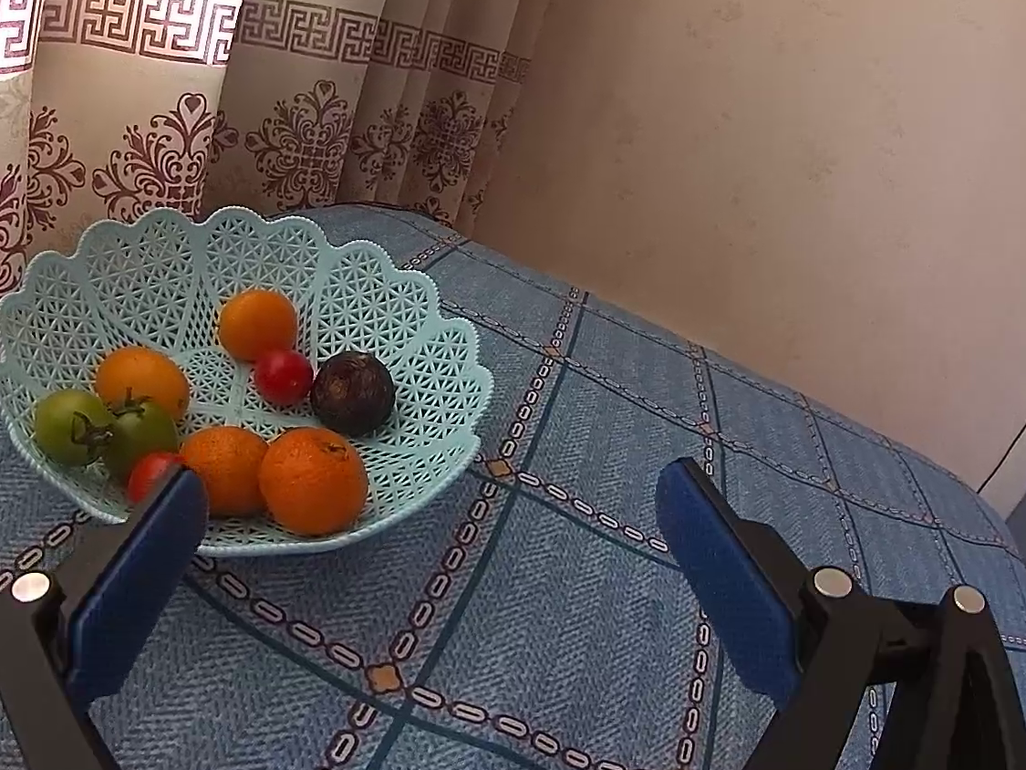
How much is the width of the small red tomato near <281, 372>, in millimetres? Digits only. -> 28
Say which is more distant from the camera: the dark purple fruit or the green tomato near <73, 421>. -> dark purple fruit
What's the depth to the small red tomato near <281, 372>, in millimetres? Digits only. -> 253
